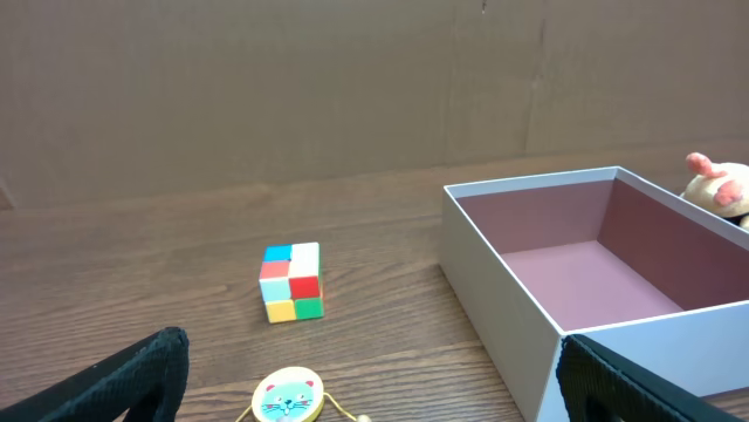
Measured at the fingertips, my distance to the box @ (x=581, y=253) is 0.388 metres.
Lining my fingers up with the cube @ (x=289, y=270) takes a sideways move of 0.073 metres left.
The approach-axis offset between the TCP and the cube @ (x=289, y=270) is 0.198 metres.
